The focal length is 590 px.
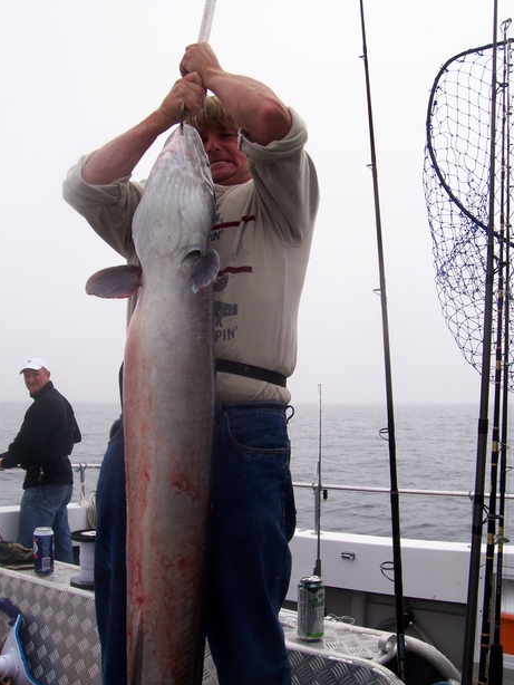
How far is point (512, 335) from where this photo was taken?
11.5 feet

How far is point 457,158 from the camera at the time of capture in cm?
351

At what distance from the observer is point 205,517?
162 cm

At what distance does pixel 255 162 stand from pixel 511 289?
83.9 inches

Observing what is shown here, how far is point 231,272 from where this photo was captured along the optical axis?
6.16 ft

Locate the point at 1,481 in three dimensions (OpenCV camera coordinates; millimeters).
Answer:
(-9989, 5430, 23123)

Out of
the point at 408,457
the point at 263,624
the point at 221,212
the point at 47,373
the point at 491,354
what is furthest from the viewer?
the point at 408,457

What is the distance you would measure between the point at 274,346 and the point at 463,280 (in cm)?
216

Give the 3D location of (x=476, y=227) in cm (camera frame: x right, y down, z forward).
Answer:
(127, -67, 345)

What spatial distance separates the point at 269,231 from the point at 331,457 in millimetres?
24295

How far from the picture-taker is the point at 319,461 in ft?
19.2

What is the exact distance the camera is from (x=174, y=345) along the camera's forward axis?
1.70 metres

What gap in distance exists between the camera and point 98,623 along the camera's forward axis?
1.89 m

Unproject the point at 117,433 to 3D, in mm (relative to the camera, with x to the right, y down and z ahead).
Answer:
(-445, 290, 1888)

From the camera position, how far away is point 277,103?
5.64ft

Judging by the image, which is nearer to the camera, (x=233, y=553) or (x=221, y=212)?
(x=233, y=553)

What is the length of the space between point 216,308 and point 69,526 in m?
5.90

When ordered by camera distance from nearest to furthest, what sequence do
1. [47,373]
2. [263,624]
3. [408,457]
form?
[263,624] → [47,373] → [408,457]

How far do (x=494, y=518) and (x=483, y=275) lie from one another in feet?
4.62

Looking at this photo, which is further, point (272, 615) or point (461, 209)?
point (461, 209)

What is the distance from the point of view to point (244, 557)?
1629 mm

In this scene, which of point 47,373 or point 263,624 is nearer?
point 263,624

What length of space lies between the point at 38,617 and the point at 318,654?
168cm
